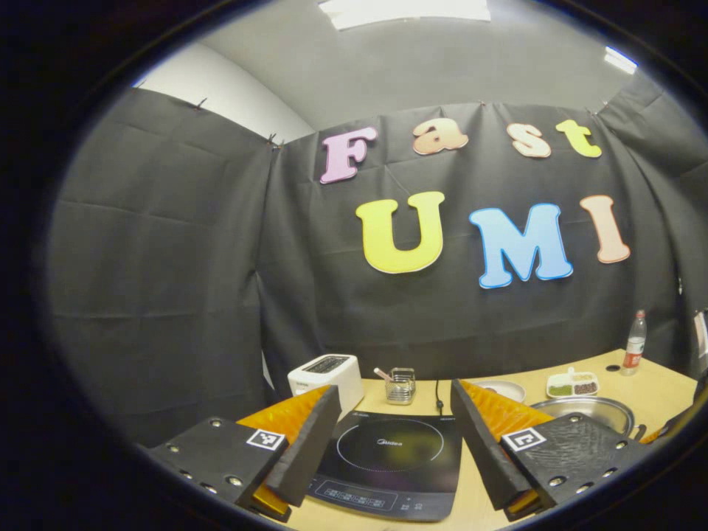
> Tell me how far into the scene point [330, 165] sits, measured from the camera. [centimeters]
It's 110.5 cm away.
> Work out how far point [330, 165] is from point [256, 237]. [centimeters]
Close to 55.4 cm.
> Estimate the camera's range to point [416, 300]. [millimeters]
It's 838 mm away.
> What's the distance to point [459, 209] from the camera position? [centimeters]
Close to 82.0 cm.
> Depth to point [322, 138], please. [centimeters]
Looks like 119.2 cm.
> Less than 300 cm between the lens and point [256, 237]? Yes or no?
yes
